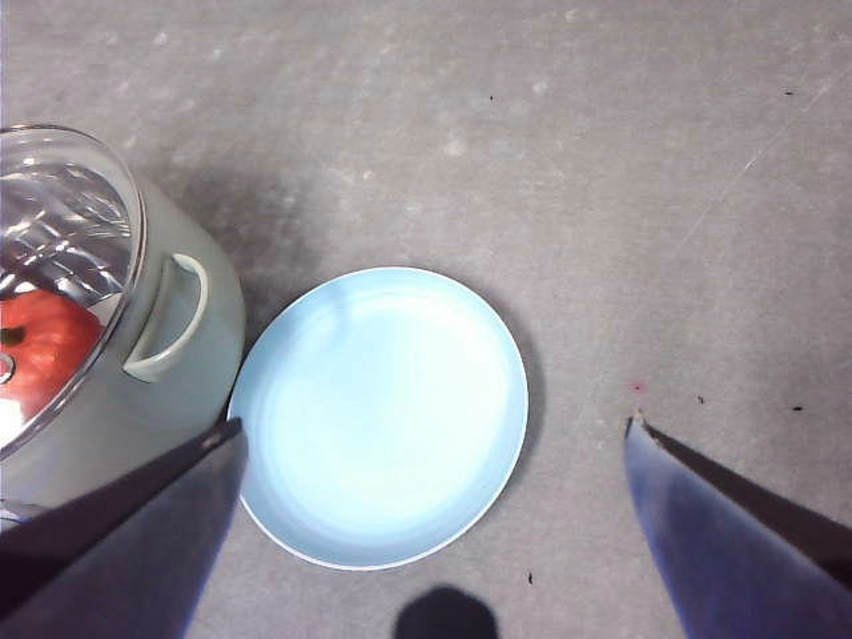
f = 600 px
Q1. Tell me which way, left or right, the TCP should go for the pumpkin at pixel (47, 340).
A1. left

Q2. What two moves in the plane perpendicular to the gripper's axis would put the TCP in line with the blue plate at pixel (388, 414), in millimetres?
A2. left by 32mm, down by 135mm

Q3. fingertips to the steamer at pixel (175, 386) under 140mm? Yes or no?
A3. no

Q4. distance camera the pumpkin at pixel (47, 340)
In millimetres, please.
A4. 359mm

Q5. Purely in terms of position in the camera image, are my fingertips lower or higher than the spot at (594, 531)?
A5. higher

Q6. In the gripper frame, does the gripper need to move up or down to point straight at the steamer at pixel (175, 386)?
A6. down

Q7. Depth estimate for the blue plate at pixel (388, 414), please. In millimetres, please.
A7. 405mm

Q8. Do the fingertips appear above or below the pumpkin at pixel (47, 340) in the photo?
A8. below

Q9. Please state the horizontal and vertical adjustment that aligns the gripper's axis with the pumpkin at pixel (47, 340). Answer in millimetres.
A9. left by 231mm, down by 70mm

